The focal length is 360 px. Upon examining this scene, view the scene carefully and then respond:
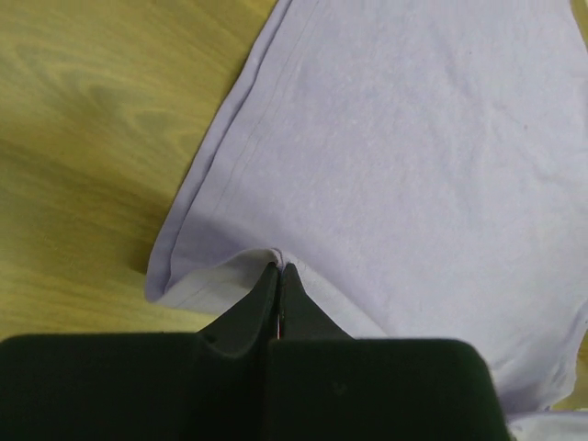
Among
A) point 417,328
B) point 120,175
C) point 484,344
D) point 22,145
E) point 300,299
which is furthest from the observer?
point 484,344

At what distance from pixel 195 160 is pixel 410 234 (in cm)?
18.6

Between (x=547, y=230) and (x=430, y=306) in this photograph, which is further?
(x=547, y=230)

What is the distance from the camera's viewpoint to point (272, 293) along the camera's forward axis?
10.9cm

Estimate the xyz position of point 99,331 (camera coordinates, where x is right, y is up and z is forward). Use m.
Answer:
(-0.105, -0.057, 0.190)

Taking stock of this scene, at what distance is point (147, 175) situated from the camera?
0.18 metres

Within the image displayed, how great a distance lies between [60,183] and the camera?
0.542 feet

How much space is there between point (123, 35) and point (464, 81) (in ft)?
0.82

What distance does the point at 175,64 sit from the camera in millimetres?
178

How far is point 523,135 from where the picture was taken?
0.35 m

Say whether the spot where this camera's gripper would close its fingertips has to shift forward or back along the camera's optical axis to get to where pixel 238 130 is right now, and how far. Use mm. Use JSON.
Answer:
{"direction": "forward", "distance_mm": 53}

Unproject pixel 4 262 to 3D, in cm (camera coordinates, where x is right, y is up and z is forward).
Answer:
(-13.3, -1.7, 16.1)

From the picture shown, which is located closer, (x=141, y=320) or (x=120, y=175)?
(x=120, y=175)

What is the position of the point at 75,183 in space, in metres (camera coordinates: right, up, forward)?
(-0.104, 0.020, 0.168)

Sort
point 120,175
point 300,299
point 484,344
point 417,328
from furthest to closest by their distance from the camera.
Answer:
point 484,344, point 417,328, point 120,175, point 300,299

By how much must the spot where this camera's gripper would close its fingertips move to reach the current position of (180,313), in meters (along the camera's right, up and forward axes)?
(-0.062, -0.034, 0.062)

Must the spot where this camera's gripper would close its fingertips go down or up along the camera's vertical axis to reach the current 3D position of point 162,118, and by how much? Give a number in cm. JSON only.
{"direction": "up", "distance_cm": 7.2}

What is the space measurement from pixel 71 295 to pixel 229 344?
14.8cm

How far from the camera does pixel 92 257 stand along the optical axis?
18.0 cm

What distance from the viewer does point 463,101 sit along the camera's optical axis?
293 mm

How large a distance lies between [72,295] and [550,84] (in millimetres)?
439

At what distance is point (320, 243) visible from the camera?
25.2cm

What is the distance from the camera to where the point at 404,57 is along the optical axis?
0.25 meters

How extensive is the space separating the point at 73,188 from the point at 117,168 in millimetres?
22

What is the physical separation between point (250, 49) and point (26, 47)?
4.00 inches

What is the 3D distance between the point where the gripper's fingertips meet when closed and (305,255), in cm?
9.9

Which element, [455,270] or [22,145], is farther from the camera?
[455,270]
